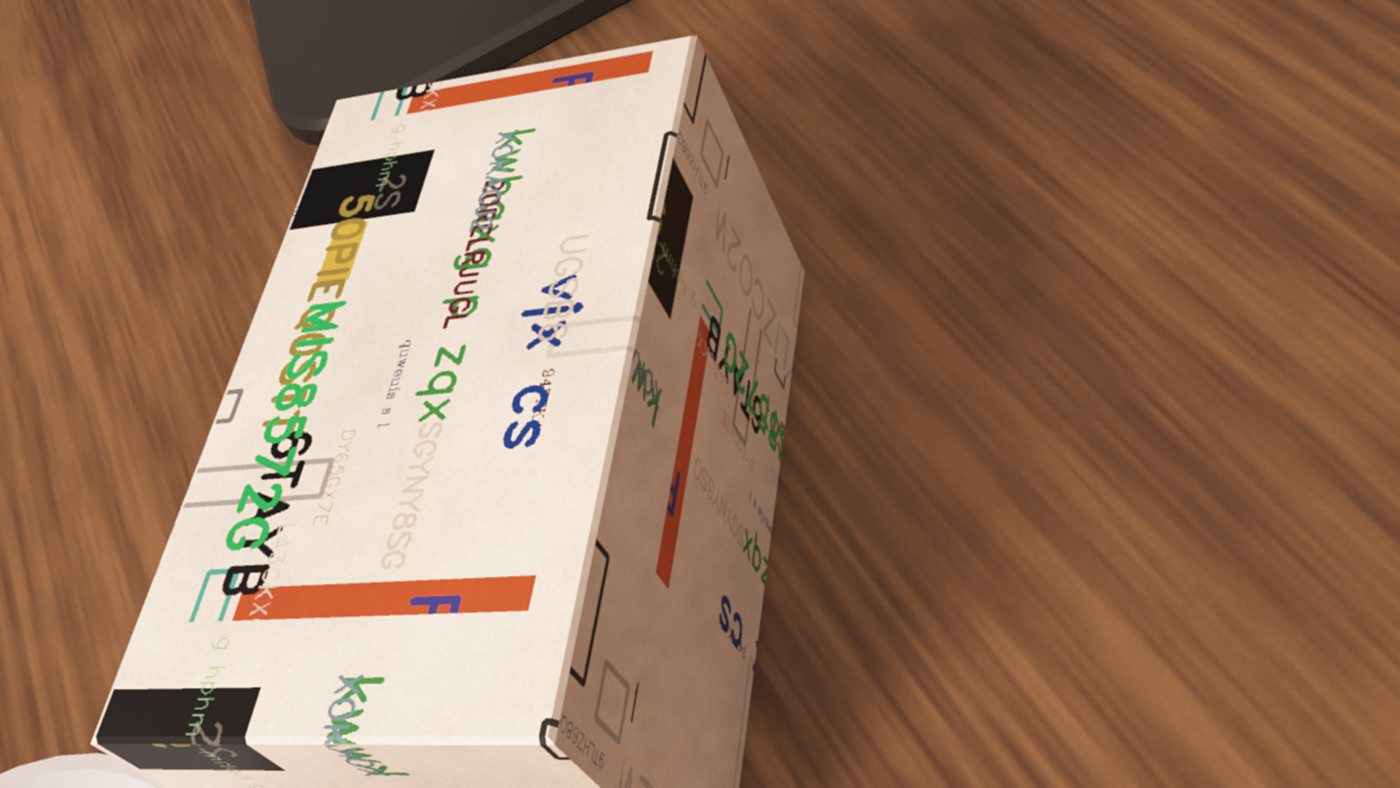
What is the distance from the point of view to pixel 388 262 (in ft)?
0.820

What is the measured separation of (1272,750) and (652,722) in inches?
3.66

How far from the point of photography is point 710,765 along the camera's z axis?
0.235 metres

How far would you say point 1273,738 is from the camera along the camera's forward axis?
0.728 ft

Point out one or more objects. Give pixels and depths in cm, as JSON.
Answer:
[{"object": "box", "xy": [488, 454], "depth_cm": 21.7}]

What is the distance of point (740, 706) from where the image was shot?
25.0 centimetres

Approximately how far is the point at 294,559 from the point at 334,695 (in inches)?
1.02

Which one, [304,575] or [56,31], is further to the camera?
[56,31]

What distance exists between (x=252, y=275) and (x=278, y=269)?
119 millimetres

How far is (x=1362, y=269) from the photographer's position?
0.263 m

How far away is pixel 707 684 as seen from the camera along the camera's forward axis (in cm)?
23.7

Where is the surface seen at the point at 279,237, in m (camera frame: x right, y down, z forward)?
(-0.107, -0.040, 0.377)

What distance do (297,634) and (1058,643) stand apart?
0.396 ft

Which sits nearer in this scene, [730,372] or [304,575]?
[304,575]

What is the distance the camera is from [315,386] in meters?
0.238

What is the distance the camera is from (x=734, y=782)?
0.802 feet

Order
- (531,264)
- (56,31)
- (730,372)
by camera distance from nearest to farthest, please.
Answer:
(531,264), (730,372), (56,31)

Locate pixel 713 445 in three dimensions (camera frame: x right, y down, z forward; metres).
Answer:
(0.002, 0.009, 0.248)
